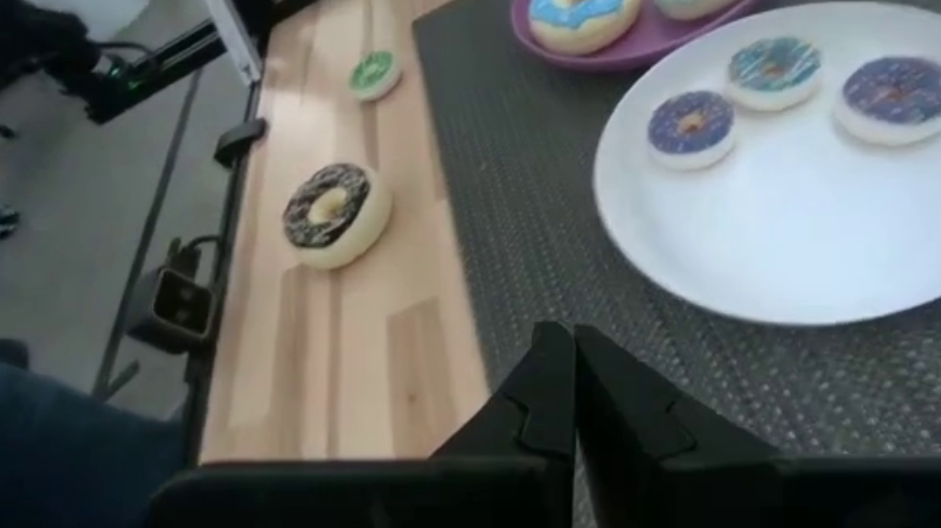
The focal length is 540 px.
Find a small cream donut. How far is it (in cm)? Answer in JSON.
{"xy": [337, 213], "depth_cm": 36.7}
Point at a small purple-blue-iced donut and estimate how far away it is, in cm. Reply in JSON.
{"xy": [692, 119], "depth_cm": 29.6}
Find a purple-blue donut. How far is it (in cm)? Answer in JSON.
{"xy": [902, 89], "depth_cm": 25.4}
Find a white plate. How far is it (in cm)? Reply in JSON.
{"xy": [827, 231], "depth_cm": 25.1}
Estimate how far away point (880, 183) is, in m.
0.25
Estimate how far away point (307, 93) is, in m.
0.54
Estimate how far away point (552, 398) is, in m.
0.07
